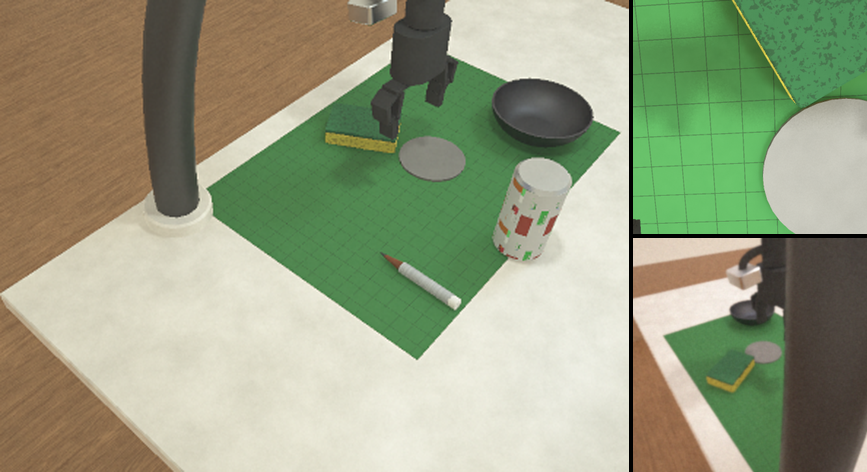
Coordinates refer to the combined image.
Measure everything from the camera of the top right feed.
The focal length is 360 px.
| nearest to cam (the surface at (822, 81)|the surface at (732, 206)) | surface at (822, 81) |
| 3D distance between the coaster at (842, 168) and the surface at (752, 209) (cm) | 6.2 |
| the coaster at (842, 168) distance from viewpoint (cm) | 22.7 |
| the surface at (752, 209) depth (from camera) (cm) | 23.5 |
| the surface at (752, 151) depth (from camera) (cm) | 22.7 |
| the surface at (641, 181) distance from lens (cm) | 22.8 |
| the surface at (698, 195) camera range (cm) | 23.1 |
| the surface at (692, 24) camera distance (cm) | 20.9 |
